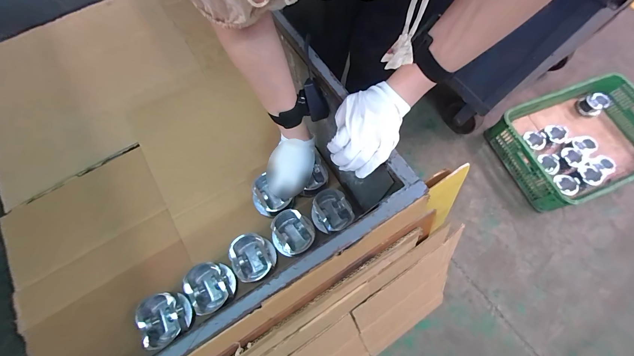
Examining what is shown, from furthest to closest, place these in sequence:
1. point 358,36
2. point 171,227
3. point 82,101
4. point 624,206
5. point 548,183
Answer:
point 624,206, point 548,183, point 82,101, point 171,227, point 358,36

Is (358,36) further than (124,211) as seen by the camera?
No

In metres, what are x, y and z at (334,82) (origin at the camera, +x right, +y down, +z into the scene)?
(0.029, -0.160, 0.450)

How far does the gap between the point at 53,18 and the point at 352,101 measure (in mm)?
1021

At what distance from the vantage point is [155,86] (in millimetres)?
782

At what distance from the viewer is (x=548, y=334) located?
0.912 meters

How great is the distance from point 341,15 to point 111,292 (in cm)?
73.3

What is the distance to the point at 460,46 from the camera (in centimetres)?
32.1

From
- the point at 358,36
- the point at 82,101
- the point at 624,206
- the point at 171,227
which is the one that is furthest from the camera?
the point at 624,206

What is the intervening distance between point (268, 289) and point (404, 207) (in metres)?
0.209

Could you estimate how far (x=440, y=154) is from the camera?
3.902 feet

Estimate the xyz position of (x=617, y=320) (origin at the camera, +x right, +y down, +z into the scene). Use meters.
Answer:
(1.074, 0.509, 0.963)

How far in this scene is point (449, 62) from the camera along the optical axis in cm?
33.8

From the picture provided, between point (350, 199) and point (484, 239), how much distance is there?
2.296 feet

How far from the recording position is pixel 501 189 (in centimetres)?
111.2

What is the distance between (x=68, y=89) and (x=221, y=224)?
0.631 m

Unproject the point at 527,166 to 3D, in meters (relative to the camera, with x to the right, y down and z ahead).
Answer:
(0.834, -0.045, 1.070)

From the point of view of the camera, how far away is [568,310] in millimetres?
935

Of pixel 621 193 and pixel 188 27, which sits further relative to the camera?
pixel 621 193

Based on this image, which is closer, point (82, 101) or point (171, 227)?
point (171, 227)

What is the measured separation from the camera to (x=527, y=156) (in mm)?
1069

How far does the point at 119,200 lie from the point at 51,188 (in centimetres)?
17.9

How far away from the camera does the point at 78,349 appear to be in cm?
50.3
